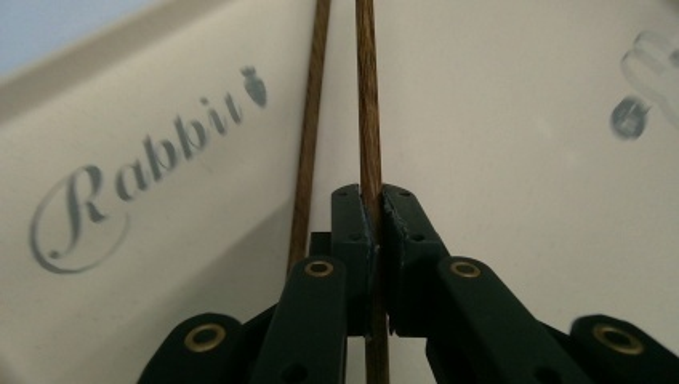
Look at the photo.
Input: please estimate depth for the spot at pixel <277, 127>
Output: around 146mm
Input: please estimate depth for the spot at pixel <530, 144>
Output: around 166mm
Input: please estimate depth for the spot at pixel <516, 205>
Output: around 153mm
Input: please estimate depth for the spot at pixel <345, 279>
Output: around 65mm
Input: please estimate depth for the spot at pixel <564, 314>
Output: around 140mm
